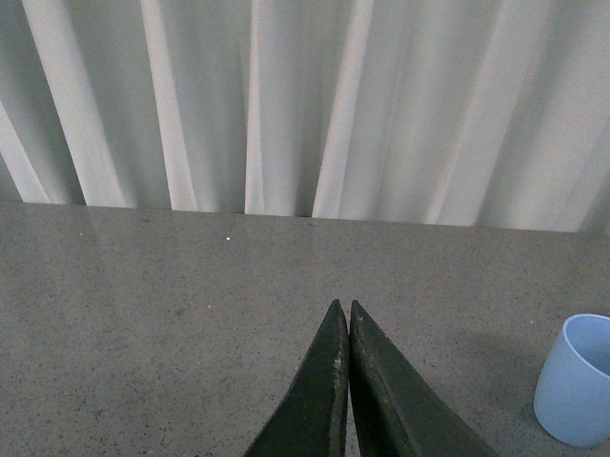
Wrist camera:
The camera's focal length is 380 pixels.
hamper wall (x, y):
Hamper wall not visible.
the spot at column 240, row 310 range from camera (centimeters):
47
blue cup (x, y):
column 576, row 382
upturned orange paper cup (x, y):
Upturned orange paper cup not found.
